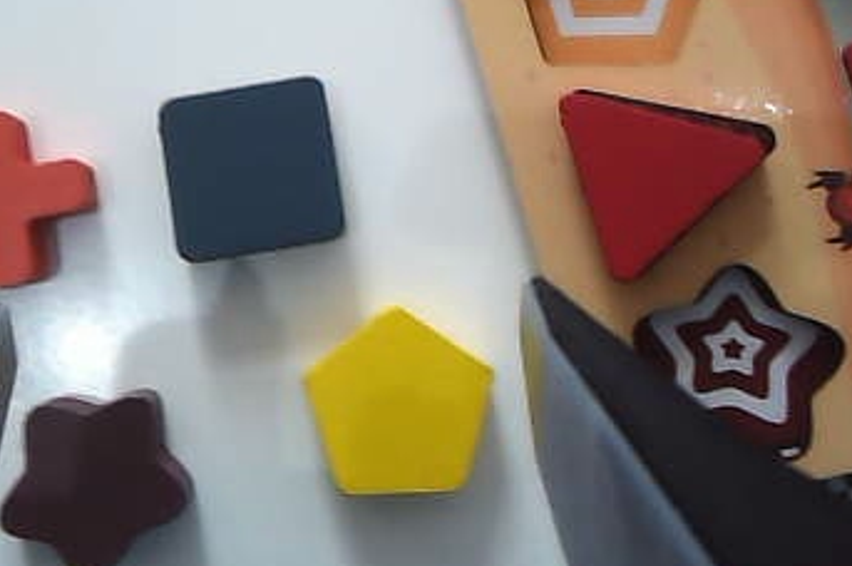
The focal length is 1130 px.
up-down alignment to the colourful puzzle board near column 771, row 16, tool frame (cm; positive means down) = -1
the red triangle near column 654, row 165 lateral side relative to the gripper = right
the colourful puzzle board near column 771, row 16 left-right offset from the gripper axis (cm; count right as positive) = 9
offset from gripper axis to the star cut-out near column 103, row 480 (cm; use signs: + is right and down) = [-3, 7]
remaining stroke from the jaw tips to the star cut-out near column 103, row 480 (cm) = 5
